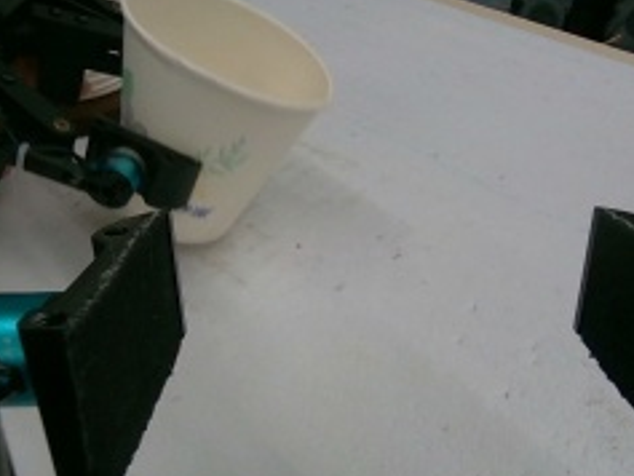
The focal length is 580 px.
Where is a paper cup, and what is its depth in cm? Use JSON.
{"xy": [218, 46], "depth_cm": 25.2}
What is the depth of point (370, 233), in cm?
27.5
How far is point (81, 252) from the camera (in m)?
0.262
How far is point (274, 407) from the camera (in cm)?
20.5
